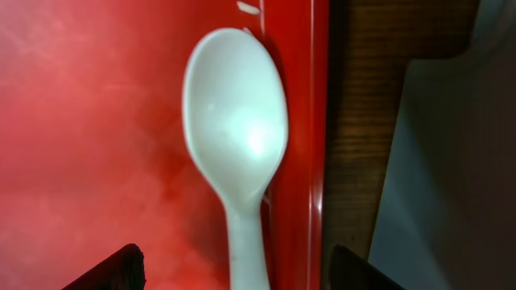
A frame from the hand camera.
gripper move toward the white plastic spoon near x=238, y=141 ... right by 1 mm, then up by 34 mm, then forward by 16 mm
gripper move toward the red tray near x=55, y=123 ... left by 61 mm, then up by 37 mm, then forward by 23 mm
